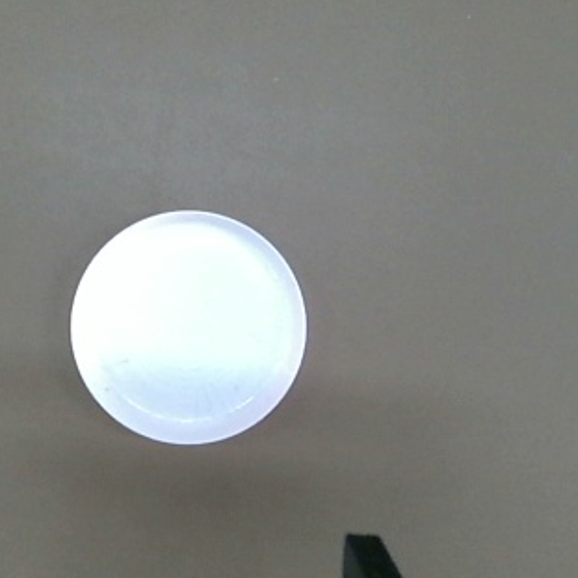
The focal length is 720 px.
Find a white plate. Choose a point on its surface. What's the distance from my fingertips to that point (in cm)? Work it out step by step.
Where the fingertips would meet: at (139, 551), depth ≈ 16.4 cm
White plate: at (188, 315), depth ≈ 57.4 cm
Forward = object depth - fingertip depth = 57.4 - 16.4 = 41.0 cm
Right of the fingertips ≈ 1.2 cm
Down from the fingertips ≈ -3.9 cm
Straight-line distance = sqrt(forward^2 + right^2 + down^2) = sqrt(41.0^2 + 1.2^2 + (-3.9)^2) = 41.2 cm
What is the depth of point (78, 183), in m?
0.575
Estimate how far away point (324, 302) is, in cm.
58.0
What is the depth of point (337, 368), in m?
0.583
